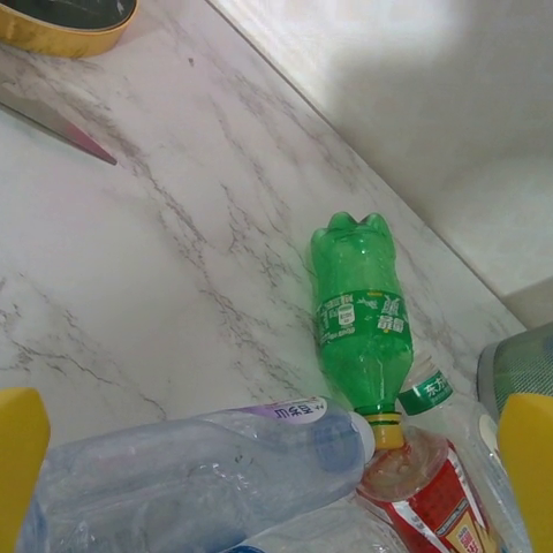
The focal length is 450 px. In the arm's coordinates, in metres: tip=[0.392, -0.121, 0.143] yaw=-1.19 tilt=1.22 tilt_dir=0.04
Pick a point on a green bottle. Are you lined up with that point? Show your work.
Green bottle: pixel (362, 312)
Going straight down, the gripper lands at: (96, 464)
Gap right in the picture ~ 0.147 m
Gap up in the picture ~ 0.108 m
Picture right, in the arm's axes = (cos(yaw), sin(yaw)) = (cos(-1.19), sin(-1.19)) = (0.372, -0.928)
Picture up, in the arm's axes = (-sin(yaw), cos(yaw)) = (0.928, 0.372)
Move = gap right * picture right + gap up * picture up = 0.147 * (0.372, -0.928) + 0.108 * (0.928, 0.372) = (0.155, -0.096) m
Goal = tip + move = (0.392, -0.121) + (0.155, -0.096) = (0.547, -0.217) m
Length of the move = sqrt(0.155**2 + (-0.096)**2) = 0.182 m
Lined up (within 0.02 m)? 0.182 >= 0.02, so no
